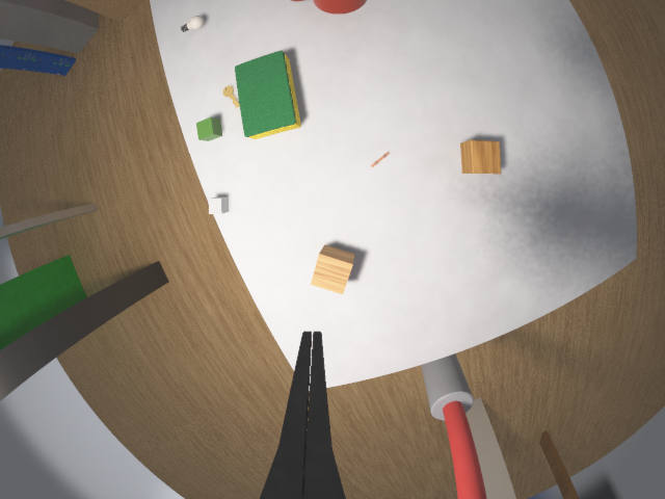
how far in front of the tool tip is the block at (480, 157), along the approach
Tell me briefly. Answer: 8.7 in from the fingertips.
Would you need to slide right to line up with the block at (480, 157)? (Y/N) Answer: Y
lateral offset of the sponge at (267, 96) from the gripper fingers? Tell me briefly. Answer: It's 3.0 in to the left.
